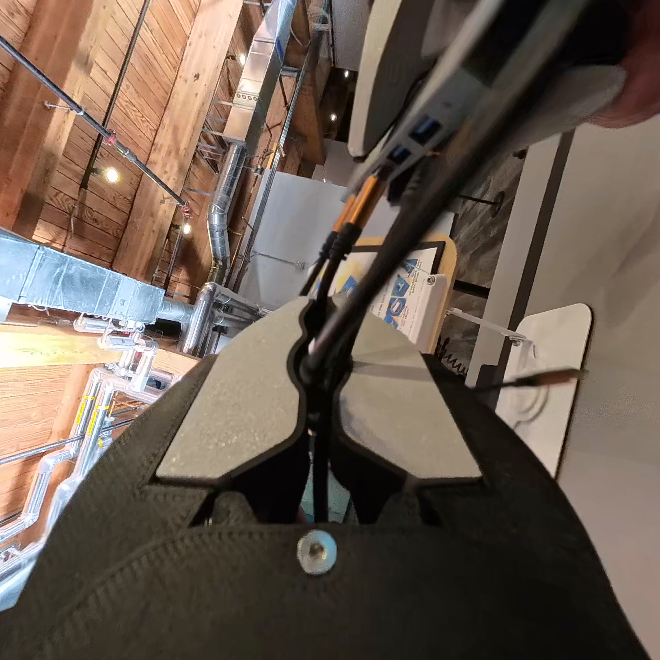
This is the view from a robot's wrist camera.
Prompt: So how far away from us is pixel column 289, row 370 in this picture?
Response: I'd say 0.089 meters.

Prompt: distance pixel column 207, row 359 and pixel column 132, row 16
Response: Roughly 3.979 meters.

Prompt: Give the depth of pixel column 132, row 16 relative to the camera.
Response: Close to 2.621 meters.

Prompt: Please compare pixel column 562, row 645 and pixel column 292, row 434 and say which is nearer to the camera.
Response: Pixel column 562, row 645 is closer to the camera.

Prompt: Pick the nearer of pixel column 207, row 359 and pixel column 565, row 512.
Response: Should be pixel column 565, row 512.

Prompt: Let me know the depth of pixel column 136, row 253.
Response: Maybe 3.161 meters.

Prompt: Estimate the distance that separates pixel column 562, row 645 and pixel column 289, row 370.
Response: Looks like 0.067 meters.

